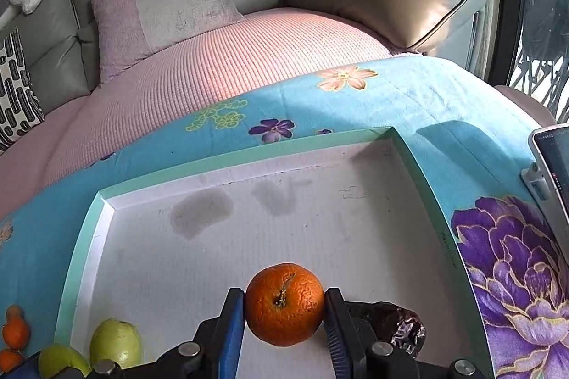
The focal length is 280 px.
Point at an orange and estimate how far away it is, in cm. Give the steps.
Position in the image: (283, 298)
Edges: (284, 263), (284, 346)
Apparent size = 346 - 263 = 83 px
True size ≈ 3.5 cm
Distance = focal length × true size / apparent size = 280 × 3.5 / 83 = 11.8 cm
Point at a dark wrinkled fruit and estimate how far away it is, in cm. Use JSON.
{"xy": [396, 326], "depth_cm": 12.7}
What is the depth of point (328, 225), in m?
0.207
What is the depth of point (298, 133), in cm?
27.5
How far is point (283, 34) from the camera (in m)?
0.440
